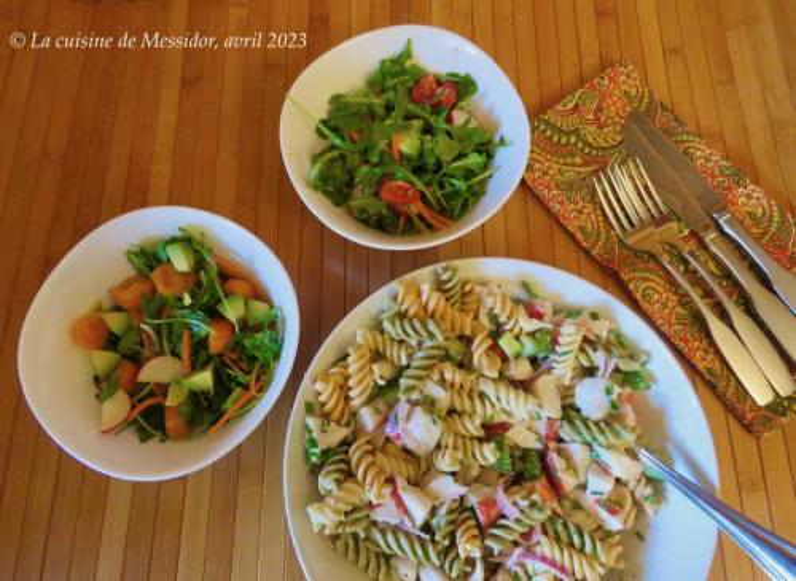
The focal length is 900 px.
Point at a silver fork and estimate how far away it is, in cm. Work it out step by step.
Pixel: (651, 237)
Edges: (607, 171), (769, 400)
Apparent size = √((769 - 607)² + (400 - 171)²) = 281 px
Actual size ≈ 17.6 cm
Distance = focal length × actual size / apparent size = 900 × 17.6 / 281 = 56.4 cm
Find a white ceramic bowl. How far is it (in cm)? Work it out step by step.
Pixel: (72, 363)
Edges: (59, 443), (228, 220)
Apparent size = √((228 - 59)² + (443 - 220)²) = 280 px
Actual size ≈ 15.6 cm
Distance = focal length × actual size / apparent size = 900 × 15.6 / 280 = 50.1 cm
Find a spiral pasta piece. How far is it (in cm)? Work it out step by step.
Pixel: (594, 432)
Edges: (561, 424), (634, 440)
Apparent size = √((634 - 561)² + (440 - 424)²) = 75 px
Actual size ≈ 4.2 cm
Distance = focal length × actual size / apparent size = 900 × 4.2 / 75 = 50.4 cm
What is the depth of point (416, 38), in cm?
56.6
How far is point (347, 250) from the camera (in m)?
0.574
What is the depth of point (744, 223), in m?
0.579
